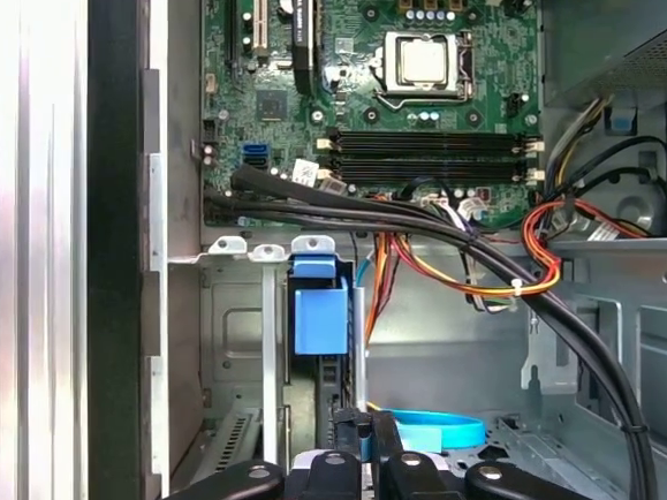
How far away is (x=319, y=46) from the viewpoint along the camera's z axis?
274 millimetres

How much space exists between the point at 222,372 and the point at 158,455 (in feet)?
0.534

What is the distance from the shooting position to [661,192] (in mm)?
345

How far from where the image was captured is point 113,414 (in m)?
0.164

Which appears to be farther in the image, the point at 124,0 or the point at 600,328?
the point at 600,328

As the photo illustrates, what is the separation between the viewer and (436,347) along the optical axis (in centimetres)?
34.6

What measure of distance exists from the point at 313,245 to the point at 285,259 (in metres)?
0.013

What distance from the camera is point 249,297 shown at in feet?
1.101

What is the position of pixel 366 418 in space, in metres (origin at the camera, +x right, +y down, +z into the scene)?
(0.011, 0.056, 0.150)

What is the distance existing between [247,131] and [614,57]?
0.236m

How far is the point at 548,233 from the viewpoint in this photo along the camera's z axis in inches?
12.58

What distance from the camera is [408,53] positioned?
0.325m

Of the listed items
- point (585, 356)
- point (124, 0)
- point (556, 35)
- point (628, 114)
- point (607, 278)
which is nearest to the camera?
point (124, 0)

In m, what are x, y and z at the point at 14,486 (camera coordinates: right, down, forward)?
(-0.234, 0.173, 0.333)

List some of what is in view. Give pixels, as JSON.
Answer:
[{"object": "blue data cable", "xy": [430, 433]}]

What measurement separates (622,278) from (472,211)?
10.4 cm

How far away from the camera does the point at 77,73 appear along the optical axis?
13.17 inches

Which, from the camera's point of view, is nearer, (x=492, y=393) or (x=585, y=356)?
(x=585, y=356)
